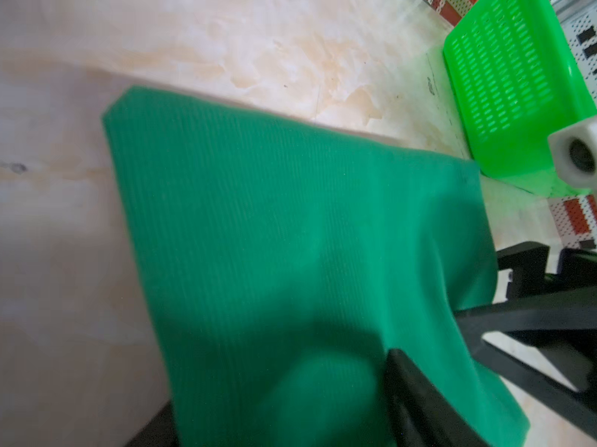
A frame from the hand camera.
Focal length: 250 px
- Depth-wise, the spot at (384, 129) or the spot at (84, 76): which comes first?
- the spot at (84, 76)
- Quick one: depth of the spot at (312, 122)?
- approx. 16.0 cm
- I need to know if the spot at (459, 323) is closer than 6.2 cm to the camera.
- no
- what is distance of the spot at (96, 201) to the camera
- approx. 9.1 cm
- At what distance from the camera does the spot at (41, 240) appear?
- approx. 8.1 cm
